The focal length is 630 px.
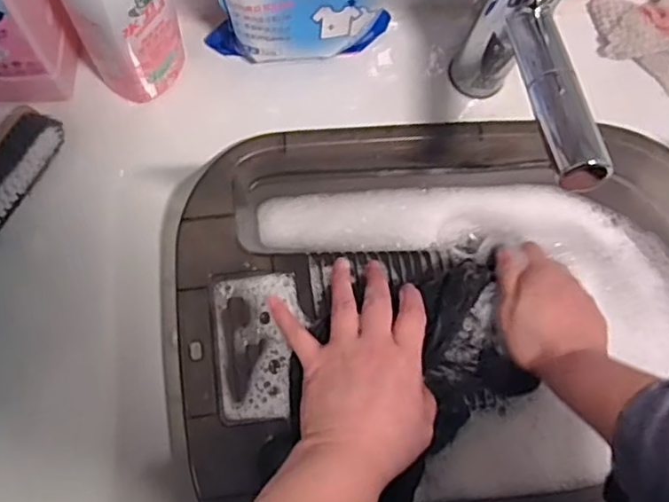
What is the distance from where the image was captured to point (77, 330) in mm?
477

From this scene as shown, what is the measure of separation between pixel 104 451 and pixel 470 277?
1.009ft

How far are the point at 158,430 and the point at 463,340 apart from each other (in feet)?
0.822

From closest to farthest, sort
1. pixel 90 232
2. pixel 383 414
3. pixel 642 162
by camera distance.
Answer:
pixel 383 414 → pixel 90 232 → pixel 642 162

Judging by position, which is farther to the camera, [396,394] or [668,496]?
[396,394]

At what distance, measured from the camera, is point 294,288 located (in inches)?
19.47

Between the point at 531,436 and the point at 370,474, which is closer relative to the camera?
the point at 370,474

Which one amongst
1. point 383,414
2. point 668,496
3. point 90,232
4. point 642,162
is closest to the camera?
point 668,496

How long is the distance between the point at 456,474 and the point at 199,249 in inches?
11.10

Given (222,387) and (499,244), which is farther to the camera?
(499,244)

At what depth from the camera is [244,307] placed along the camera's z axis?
49.1 cm

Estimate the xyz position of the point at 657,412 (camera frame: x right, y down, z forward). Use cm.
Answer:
(18.9, 9.3, 40.2)

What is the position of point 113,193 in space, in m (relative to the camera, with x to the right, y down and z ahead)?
(-0.179, -0.046, 0.490)

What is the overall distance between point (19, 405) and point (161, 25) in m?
0.300

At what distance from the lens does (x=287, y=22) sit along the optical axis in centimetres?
46.7

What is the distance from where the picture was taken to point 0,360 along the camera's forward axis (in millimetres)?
465

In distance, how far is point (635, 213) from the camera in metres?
0.595

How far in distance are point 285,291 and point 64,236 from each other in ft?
0.590

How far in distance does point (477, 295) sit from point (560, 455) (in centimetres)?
15.4

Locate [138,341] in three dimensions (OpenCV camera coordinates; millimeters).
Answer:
(-155, 70, 490)

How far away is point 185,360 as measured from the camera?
0.465 m

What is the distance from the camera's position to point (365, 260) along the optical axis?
534 mm

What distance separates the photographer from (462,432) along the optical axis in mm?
559
